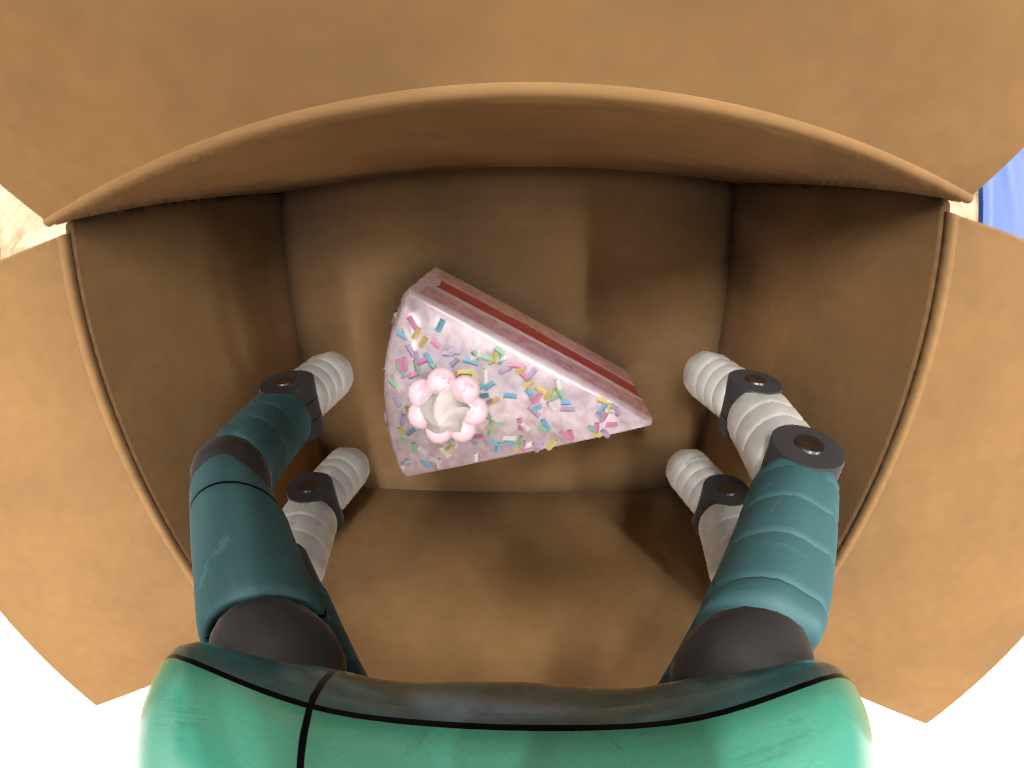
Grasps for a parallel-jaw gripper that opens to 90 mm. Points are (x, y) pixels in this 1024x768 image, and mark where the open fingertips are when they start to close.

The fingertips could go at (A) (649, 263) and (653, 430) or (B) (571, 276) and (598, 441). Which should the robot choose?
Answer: B

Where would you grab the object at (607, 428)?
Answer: [[379, 401], [620, 350]]

